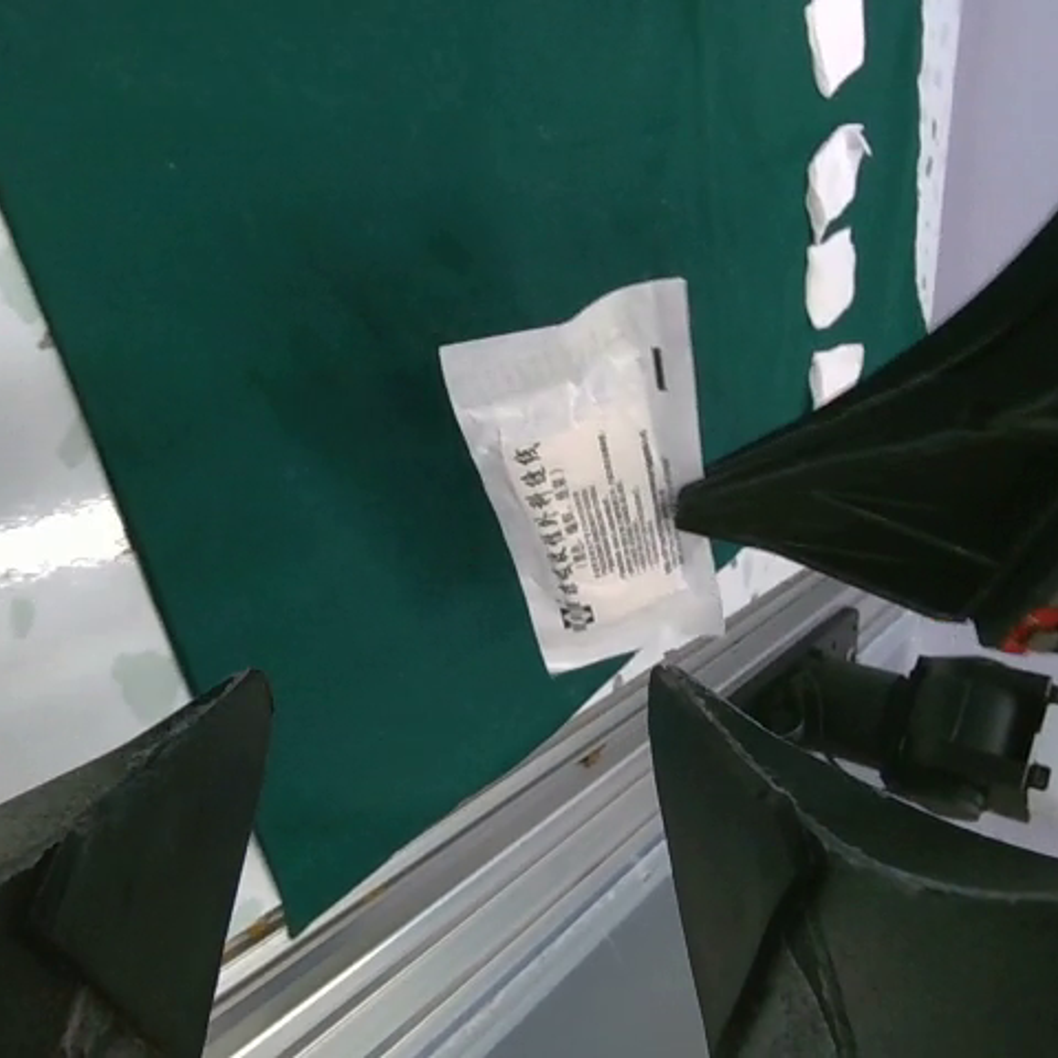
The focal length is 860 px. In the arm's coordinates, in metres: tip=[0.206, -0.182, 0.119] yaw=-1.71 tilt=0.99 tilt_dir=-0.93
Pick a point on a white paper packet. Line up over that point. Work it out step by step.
White paper packet: pixel (578, 413)
Going straight down, the gripper lands at: (160, 569)
Error right in the picture ≈ 0.071 m
Error up in the picture ≈ 0.040 m
Picture right, in the arm's axes = (cos(yaw), sin(yaw)) = (cos(-1.71), sin(-1.71)) = (-0.139, -0.990)
Picture up, in the arm's axes = (-sin(yaw), cos(yaw)) = (0.990, -0.139)
Move = error right × picture right + error up × picture up = 0.071 × (-0.139, -0.990) + 0.040 × (0.990, -0.139) = (0.030, -0.076) m
Goal = tip + move = (0.206, -0.182) + (0.030, -0.076) = (0.236, -0.258) m
Length of the move = √(0.030² + (-0.076)²) = 0.082 m
Lined up before moving (within 0.02 m)? 0.082 ≥ 0.02, so no
